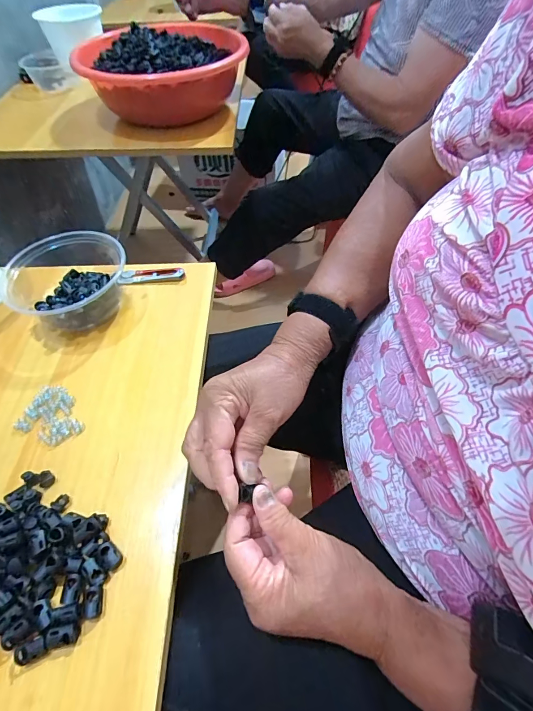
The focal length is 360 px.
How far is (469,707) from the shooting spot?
7.53 inches

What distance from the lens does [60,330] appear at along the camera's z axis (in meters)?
0.421

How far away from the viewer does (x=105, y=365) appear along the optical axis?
1.307ft

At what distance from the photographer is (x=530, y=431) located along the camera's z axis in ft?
0.530

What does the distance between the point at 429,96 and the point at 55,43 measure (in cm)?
91.2

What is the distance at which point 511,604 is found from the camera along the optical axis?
8.15 inches

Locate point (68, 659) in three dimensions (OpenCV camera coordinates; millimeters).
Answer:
(-140, 215, 253)

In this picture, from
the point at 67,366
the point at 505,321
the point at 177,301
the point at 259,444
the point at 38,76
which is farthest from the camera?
the point at 38,76

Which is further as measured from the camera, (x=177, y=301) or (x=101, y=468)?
(x=177, y=301)

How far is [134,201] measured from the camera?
40.84 inches

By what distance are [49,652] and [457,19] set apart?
0.973 m

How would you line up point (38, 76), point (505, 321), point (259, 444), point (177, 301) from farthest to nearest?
point (38, 76) → point (177, 301) → point (259, 444) → point (505, 321)

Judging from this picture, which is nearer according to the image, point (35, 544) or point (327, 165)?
point (35, 544)

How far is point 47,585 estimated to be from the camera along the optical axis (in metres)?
0.271

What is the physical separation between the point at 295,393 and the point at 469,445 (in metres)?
0.135

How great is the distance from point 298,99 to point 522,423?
3.626 feet

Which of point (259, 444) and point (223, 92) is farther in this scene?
point (223, 92)

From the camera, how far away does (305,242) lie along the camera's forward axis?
133.5 centimetres

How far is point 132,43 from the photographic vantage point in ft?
2.228

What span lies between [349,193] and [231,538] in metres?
0.846

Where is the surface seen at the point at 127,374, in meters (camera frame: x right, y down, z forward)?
(-0.151, 0.021, 0.390)

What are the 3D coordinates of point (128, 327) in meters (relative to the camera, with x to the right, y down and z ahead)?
(-0.165, -0.033, 0.430)

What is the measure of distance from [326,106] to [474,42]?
459mm
